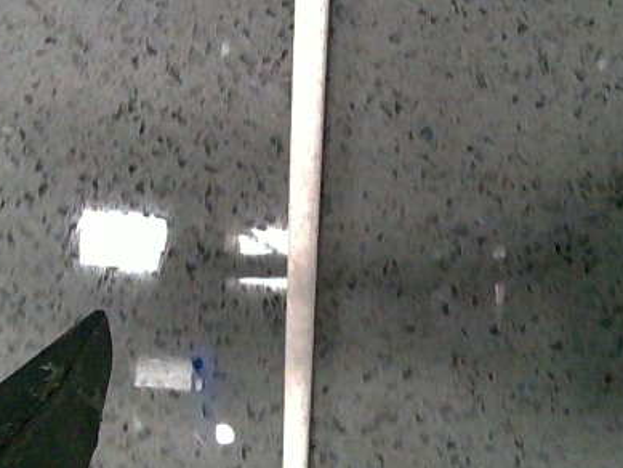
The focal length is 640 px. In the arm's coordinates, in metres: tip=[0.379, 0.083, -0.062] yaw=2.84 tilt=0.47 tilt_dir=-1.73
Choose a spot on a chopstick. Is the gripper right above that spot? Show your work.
Chopstick: pixel (308, 162)
Spot straight below the gripper: (356, 279)
Offset right in the image ≈ -0.011 m
Offset up in the image ≈ 0.025 m
Image right, in the arm's axes = (cos(yaw), sin(yaw)) = (cos(2.84), sin(2.84)) = (-0.955, 0.297)
Image up, in the arm's axes = (-sin(yaw), cos(yaw)) = (-0.297, -0.955)
Move = offset right × image right + offset up × image up = -0.011 × (-0.955, 0.297) + 0.025 × (-0.297, -0.955) = (0.003, -0.027) m
Target = tip + move = (0.379, 0.083) + (0.003, -0.027) = (0.382, 0.056) m
Length of the move = √(0.003² + (-0.027)²) = 0.027 m
Lined up (within 0.02 m)? 0.027 ≥ 0.02, so no
